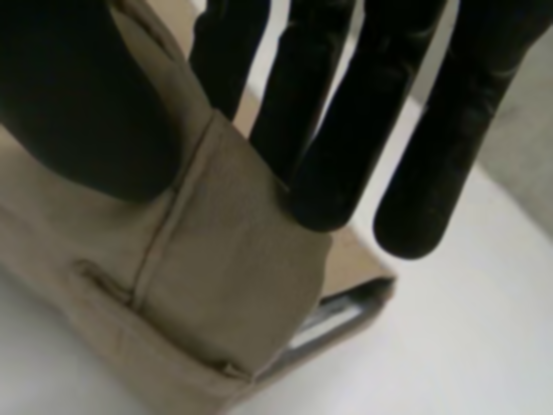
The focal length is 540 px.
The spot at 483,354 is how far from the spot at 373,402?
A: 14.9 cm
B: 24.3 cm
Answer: A: 14.9 cm
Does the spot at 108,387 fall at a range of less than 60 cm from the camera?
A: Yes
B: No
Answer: A: Yes
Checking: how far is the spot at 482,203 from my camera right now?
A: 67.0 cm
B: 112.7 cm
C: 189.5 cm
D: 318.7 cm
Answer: A: 67.0 cm
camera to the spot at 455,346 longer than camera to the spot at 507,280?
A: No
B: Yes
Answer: A: No
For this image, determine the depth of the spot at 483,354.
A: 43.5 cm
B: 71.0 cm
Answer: A: 43.5 cm
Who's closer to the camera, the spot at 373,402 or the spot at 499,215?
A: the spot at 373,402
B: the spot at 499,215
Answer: A: the spot at 373,402
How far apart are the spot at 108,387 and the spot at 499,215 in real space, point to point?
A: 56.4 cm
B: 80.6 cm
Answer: A: 56.4 cm
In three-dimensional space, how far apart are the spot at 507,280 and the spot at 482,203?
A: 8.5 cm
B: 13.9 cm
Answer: B: 13.9 cm
